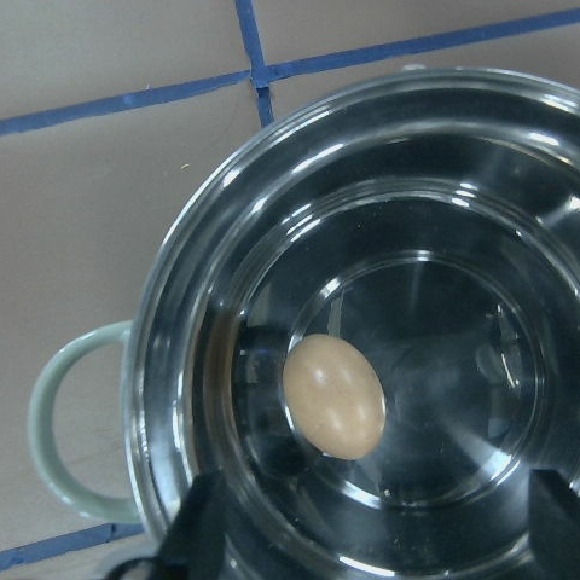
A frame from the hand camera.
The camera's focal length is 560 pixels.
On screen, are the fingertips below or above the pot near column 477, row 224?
The fingertips appear below the pot near column 477, row 224 in the picture.

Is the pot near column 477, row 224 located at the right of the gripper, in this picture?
yes

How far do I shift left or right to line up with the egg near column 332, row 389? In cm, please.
Maybe 1.1 cm to the left.

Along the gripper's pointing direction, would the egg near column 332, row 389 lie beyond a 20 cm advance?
no

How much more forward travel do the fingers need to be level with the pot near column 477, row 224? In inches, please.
Approximately 4.5 in.

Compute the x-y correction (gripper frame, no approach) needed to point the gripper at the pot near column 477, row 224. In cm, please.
The gripper should go 5.8 cm to the right and 7.8 cm up.

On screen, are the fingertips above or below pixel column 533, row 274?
In the image, the fingertips are below pixel column 533, row 274.

